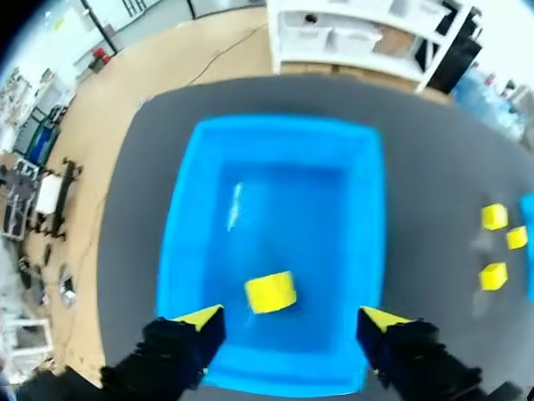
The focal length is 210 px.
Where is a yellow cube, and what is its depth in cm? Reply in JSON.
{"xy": [270, 294], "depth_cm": 16.0}
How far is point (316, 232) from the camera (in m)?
0.217
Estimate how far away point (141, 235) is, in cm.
21.6
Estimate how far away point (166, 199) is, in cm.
22.5
